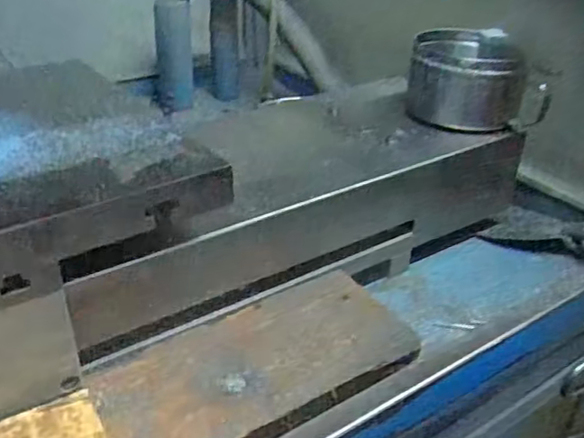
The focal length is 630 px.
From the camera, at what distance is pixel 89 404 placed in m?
0.469

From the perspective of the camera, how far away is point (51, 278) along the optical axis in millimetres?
428

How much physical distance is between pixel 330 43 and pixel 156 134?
0.730 metres

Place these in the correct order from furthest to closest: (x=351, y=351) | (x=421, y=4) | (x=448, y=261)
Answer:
(x=421, y=4), (x=448, y=261), (x=351, y=351)

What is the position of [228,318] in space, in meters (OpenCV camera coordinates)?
(-0.057, 0.090, 0.563)

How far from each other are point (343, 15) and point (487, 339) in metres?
0.772

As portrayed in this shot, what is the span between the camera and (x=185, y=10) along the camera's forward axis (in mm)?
1044

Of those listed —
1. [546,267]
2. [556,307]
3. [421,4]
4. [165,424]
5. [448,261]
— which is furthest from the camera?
[421,4]

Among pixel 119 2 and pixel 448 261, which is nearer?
pixel 448 261

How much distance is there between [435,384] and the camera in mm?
527

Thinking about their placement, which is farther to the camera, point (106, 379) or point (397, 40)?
point (397, 40)

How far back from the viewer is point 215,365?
1.691 ft

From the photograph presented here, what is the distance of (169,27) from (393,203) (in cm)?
58.6

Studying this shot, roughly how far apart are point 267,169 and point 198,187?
0.668 ft

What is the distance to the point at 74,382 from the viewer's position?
1.570 ft

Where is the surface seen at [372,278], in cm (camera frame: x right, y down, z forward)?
(9.0, 6.6, 69.6)

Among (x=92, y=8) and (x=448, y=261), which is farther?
(x=92, y=8)

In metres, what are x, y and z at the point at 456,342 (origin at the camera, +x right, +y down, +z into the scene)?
(0.146, 0.109, 0.555)

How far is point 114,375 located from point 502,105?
53.9cm

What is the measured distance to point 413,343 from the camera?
57.3 cm

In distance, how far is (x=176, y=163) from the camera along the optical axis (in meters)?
0.473

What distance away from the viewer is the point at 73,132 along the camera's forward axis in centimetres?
52.3

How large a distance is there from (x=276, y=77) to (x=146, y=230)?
68.2 centimetres
